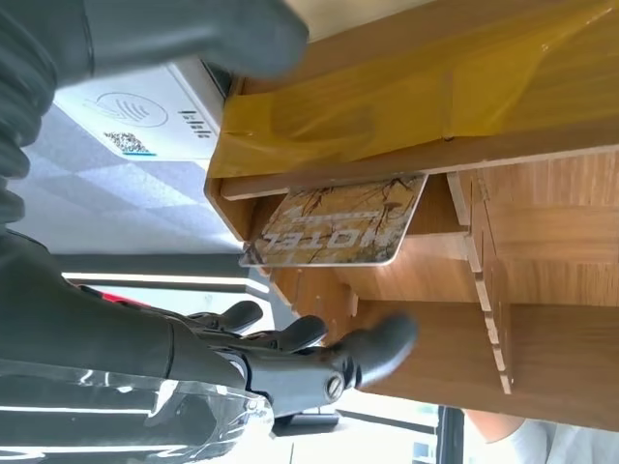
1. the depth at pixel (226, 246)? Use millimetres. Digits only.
3401
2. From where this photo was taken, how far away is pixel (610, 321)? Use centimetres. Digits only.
21.0
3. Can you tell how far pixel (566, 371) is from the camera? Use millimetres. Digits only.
210
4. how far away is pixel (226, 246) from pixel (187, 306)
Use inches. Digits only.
26.0
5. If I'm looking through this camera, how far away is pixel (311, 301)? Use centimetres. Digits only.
24.5
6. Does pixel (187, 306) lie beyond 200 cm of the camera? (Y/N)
Y
